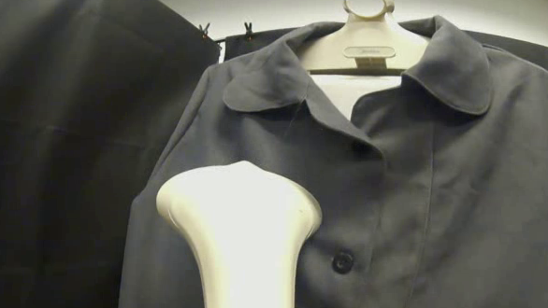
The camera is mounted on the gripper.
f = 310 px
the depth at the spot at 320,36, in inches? Maybe 13.7 in.
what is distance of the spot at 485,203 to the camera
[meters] Its depth is about 0.176 m.
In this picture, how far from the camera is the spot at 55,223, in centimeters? Approximately 58.1 cm.
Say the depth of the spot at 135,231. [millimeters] That's 256 mm.
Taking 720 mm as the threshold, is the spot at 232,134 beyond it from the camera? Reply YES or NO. NO
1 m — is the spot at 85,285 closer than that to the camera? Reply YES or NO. YES
